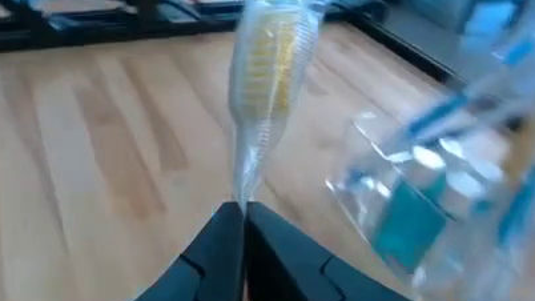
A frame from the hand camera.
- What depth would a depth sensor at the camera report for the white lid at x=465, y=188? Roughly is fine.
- 29 centimeters
